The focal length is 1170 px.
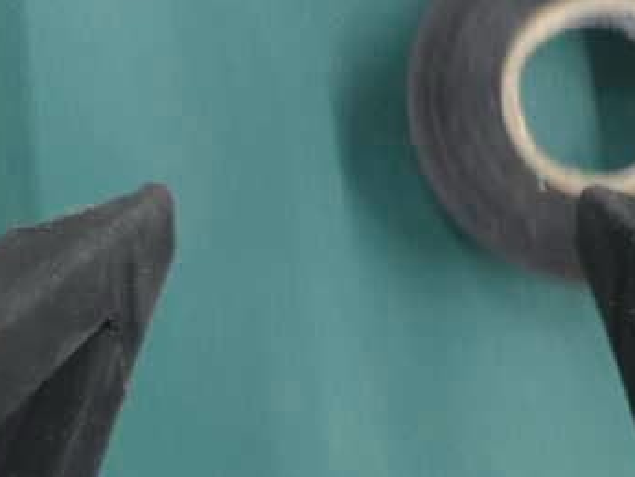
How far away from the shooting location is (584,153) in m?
0.221

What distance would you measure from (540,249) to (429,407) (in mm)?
39

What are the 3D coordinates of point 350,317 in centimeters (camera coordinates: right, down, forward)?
(0.6, 1.5, 22.4)

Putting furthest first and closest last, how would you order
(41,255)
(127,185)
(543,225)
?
(127,185) > (543,225) > (41,255)

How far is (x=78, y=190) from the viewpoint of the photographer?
8.87 inches

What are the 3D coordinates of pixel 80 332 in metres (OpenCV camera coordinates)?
(-0.027, 0.010, 0.132)

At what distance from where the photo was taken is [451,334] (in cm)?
22.3

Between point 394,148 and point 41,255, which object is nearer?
point 41,255

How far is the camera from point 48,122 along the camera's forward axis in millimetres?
225

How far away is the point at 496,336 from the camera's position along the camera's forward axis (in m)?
0.223

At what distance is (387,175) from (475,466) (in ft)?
0.188

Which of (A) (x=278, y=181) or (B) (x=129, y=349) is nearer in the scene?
(B) (x=129, y=349)

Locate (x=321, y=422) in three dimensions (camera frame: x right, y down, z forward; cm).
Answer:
(0.1, 3.5, 22.4)

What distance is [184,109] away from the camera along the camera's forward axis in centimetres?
22.5

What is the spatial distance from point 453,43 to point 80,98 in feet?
0.239

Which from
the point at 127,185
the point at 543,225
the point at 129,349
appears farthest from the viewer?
the point at 127,185

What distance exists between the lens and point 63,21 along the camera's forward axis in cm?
22.5

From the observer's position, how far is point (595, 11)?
20.7 cm

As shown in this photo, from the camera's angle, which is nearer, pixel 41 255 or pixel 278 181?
pixel 41 255

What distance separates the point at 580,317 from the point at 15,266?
0.127m

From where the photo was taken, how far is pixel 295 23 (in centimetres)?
22.4

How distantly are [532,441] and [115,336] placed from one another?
10.4 cm

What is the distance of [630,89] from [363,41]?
0.052 metres
